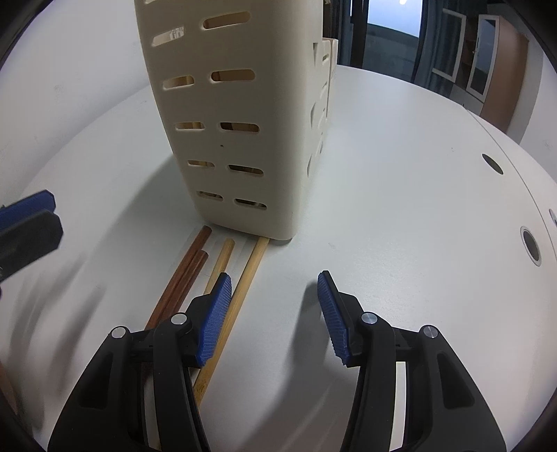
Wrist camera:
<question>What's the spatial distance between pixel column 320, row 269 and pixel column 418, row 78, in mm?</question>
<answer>3237mm.</answer>
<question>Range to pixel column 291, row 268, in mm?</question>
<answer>136mm.</answer>
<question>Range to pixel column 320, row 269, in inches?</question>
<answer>5.3in.</answer>
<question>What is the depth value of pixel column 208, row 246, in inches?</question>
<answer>5.7in.</answer>
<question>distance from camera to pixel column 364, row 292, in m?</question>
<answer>0.124m.</answer>
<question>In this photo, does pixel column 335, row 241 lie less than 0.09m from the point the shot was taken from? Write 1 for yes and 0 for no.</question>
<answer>0</answer>
